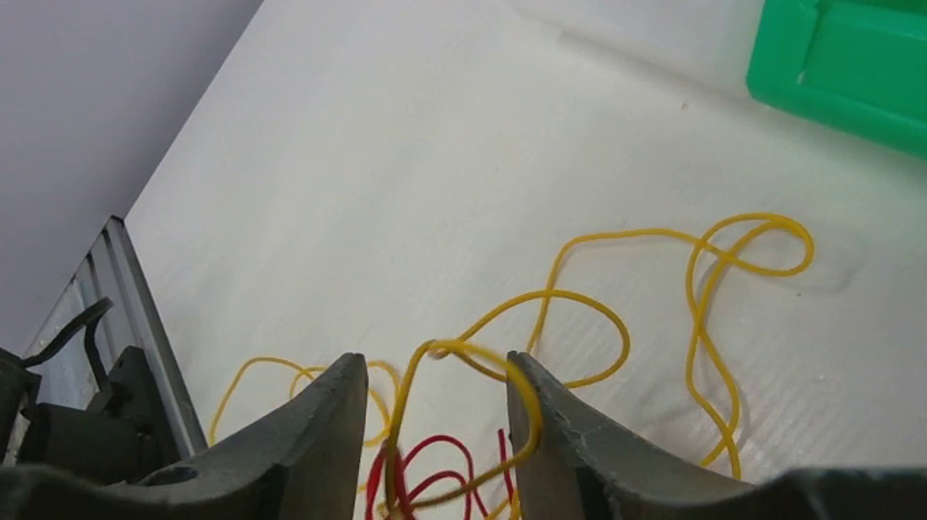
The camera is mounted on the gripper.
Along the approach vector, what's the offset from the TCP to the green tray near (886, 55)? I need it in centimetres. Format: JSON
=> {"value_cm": 4.6}
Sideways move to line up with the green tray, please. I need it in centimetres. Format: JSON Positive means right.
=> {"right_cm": 10.4}
